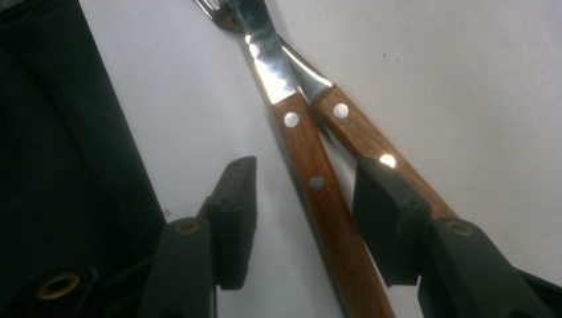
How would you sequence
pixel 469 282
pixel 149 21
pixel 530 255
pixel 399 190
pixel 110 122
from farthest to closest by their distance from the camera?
pixel 110 122 > pixel 149 21 > pixel 530 255 > pixel 399 190 > pixel 469 282

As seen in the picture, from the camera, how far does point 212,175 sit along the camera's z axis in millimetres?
126

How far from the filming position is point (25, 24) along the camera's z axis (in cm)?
18.4

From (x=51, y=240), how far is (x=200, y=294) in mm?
129

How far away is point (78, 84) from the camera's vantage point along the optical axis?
0.538 feet

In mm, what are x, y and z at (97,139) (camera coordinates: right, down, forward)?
(-101, -11, 158)

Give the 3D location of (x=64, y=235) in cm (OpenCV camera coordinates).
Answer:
(-10.4, 3.6, 13.8)

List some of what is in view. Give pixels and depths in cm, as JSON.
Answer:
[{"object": "knife", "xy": [312, 179], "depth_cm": 11.2}, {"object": "fork", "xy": [361, 137], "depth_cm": 11.1}]

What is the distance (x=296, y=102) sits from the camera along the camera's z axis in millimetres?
114

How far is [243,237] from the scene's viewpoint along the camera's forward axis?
0.07m

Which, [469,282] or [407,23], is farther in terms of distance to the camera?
[407,23]

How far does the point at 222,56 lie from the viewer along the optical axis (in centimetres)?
13.1

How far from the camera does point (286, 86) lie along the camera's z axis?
0.382 ft

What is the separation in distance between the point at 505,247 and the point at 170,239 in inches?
5.07

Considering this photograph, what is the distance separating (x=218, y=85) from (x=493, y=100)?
0.393ft

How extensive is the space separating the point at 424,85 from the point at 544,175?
60 millimetres

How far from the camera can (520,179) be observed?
0.388 feet

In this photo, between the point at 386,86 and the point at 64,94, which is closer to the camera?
the point at 386,86
